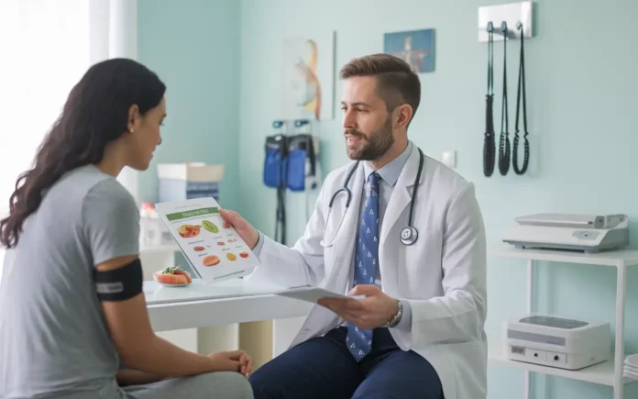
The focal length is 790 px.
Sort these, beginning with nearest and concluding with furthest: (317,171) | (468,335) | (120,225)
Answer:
(120,225) < (468,335) < (317,171)

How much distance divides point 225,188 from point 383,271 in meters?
2.44

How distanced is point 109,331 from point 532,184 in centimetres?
216

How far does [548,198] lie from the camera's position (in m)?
3.13

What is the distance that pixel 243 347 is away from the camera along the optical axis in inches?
149

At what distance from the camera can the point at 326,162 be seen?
3945mm

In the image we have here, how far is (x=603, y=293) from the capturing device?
118 inches

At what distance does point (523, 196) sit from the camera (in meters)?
3.20

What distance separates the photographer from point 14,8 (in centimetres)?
331

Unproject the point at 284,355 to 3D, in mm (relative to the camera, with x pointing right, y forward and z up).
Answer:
(-90, 2064, -408)

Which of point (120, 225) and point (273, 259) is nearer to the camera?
point (120, 225)

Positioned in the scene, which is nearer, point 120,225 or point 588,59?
point 120,225

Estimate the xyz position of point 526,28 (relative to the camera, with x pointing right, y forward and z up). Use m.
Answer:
(0.83, 3.15, 0.68)

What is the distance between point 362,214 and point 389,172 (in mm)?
134

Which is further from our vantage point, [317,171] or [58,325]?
[317,171]

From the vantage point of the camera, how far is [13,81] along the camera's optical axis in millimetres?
3352

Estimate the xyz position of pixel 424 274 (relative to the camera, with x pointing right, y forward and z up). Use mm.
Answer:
(268, 2000, -190)

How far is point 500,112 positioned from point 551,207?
17.6 inches

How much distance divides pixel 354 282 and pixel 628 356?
1.16 metres

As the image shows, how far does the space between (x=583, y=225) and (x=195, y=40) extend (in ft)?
7.57

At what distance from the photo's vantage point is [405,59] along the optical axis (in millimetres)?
3561

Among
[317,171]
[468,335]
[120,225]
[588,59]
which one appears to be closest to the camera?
[120,225]

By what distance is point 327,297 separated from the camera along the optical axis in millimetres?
1711
